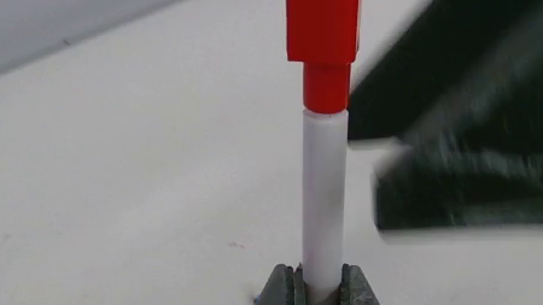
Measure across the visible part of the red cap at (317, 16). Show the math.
True size ~ 1.1 cm
Endpoints: (287, 16), (357, 16)
Size in pixels = 357 - 287 = 70 px
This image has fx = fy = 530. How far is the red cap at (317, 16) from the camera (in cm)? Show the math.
Depth = focal length * true size / size in pixels = 530 * 1.1 / 70 = 8.3 cm
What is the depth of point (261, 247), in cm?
41.2
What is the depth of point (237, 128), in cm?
47.7
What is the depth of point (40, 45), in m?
0.51
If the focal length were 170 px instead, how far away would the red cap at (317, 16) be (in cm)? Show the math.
Depth = focal length * true size / size in pixels = 170 * 1.1 / 70 = 2.7 cm
